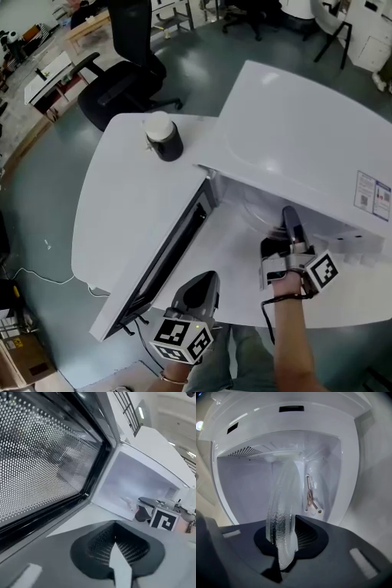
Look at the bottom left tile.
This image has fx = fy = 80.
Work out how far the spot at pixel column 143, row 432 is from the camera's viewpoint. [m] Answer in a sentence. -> The camera sees the spot at pixel column 143, row 432 at a depth of 2.56 m.
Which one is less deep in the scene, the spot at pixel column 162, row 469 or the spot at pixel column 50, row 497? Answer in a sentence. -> Measured from the camera, the closer of the spot at pixel column 162, row 469 and the spot at pixel column 50, row 497 is the spot at pixel column 50, row 497.
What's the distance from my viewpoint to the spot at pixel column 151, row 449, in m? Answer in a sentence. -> The spot at pixel column 151, row 449 has a depth from the camera of 2.33 m.
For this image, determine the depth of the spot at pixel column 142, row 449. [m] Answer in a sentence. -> The estimated depth of the spot at pixel column 142, row 449 from the camera is 2.55 m.
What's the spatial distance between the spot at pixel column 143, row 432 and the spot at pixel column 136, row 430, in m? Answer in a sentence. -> The distance from the spot at pixel column 143, row 432 to the spot at pixel column 136, row 430 is 0.52 m.
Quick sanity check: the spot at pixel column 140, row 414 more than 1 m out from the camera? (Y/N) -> Y.
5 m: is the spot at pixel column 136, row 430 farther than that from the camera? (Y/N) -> N.
